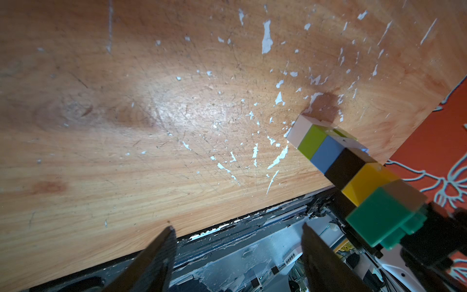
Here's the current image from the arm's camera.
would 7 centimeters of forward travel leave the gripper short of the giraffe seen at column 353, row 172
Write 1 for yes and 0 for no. 0
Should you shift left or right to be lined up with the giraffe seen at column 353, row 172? right
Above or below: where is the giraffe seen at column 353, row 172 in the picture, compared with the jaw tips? above
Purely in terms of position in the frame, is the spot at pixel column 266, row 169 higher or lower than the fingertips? higher
